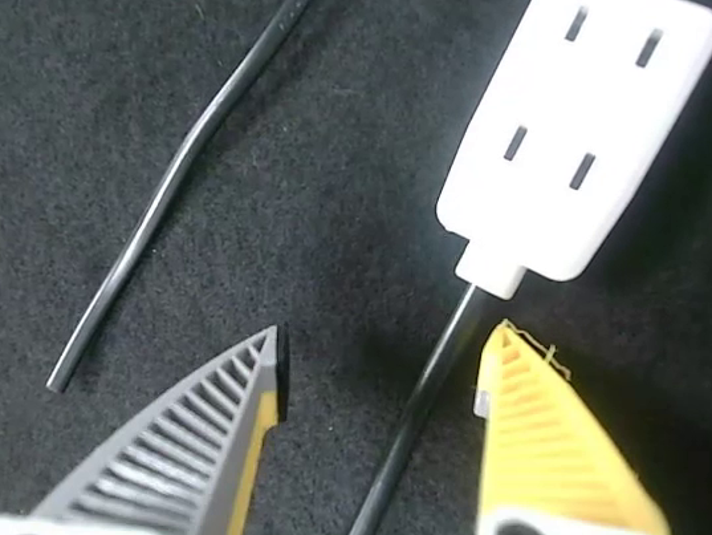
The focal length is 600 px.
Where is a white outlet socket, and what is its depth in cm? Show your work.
Position in the image: (580, 116)
Opposite edges: (493, 77), (654, 158)
Apparent span = sqrt((654 - 493)^2 + (158 - 77)^2) = 180 px
Physical span ≈ 3.0 cm
Depth = focal length * physical span / apparent span = 600 * 3.0 / 180 = 10.0 cm
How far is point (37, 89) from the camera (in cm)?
16.4
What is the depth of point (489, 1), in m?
0.12
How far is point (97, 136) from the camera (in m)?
0.16
